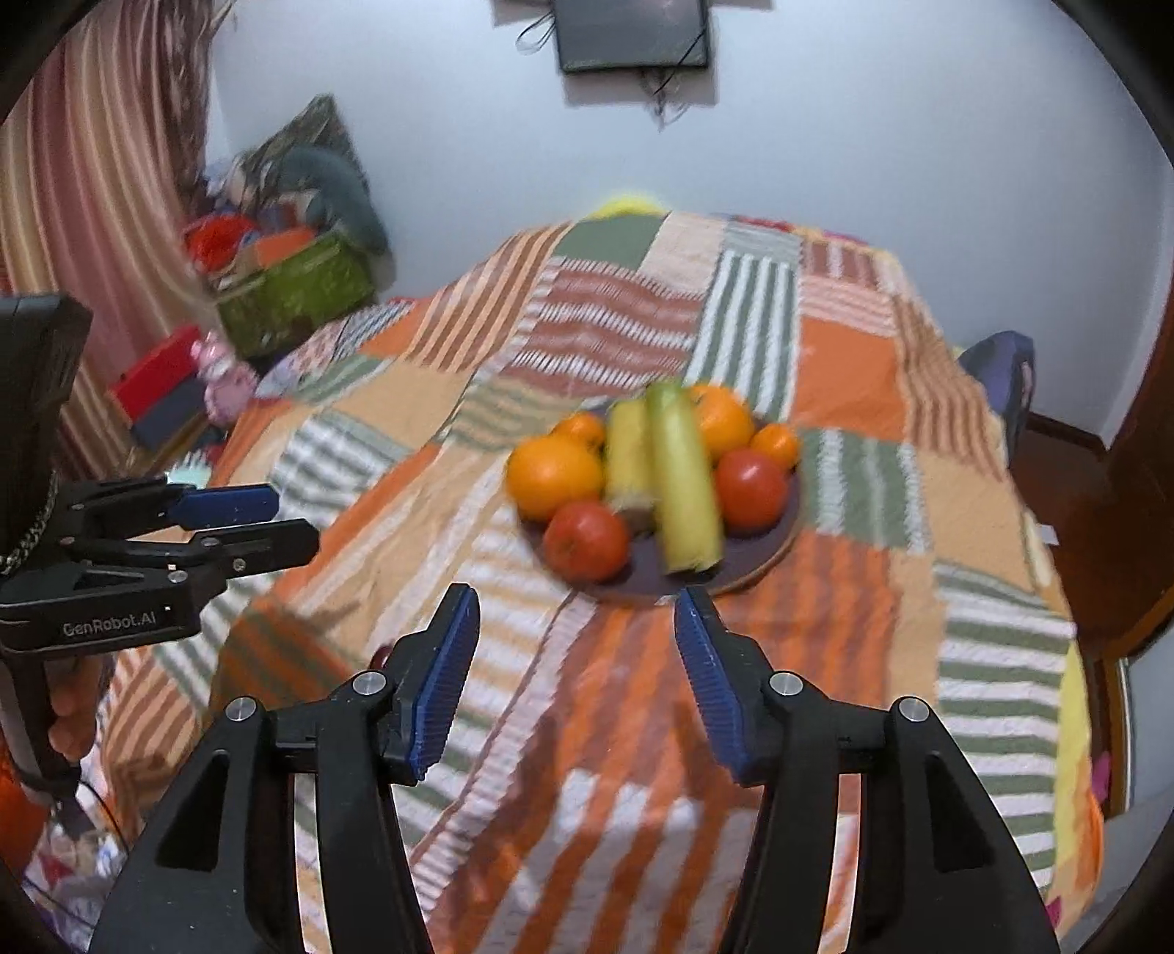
Which has more distance from the camera: the taller long fruit at [687, 501] or the striped patchwork cloth? taller long fruit
Camera-to-small orange at [552, 472] range (inches)? Leave out the unit. 10.5
Is the taller long fruit at [687, 501] small enough across to fit a 0.6 inches opening? (yes/no) no
